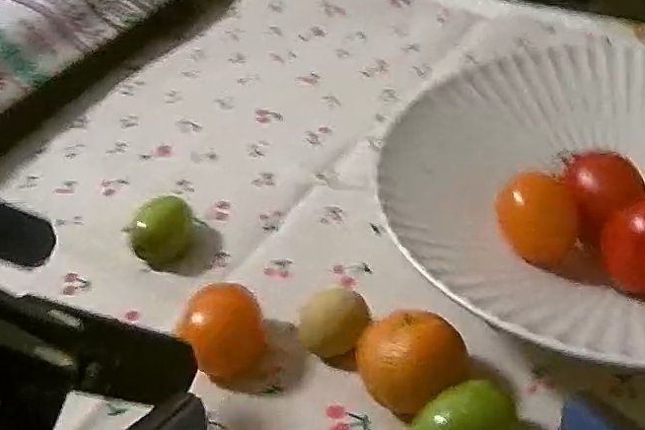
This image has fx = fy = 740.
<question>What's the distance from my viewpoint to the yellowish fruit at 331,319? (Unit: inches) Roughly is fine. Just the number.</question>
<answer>10</answer>
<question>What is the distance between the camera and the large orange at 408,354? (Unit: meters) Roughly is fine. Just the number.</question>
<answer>0.24</answer>
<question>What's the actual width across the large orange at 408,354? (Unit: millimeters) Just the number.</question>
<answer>35</answer>
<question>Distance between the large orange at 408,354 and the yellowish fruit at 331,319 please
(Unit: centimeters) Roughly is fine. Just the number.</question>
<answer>4</answer>
